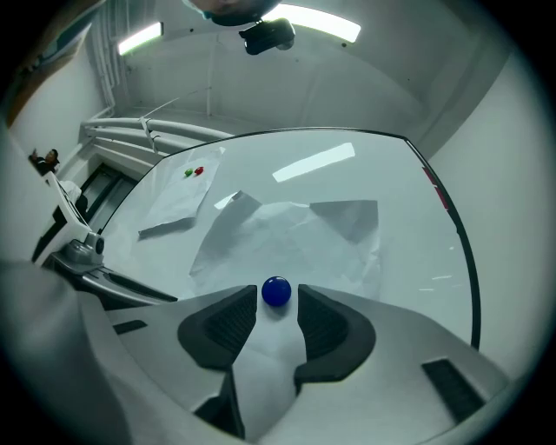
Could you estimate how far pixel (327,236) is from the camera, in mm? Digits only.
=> 145
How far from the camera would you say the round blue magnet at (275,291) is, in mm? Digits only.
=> 112
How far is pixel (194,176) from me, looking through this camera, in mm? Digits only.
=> 322
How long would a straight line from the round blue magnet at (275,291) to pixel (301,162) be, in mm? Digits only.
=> 236
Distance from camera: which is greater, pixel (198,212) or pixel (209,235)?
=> pixel (198,212)
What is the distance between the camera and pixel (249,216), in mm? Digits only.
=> 183
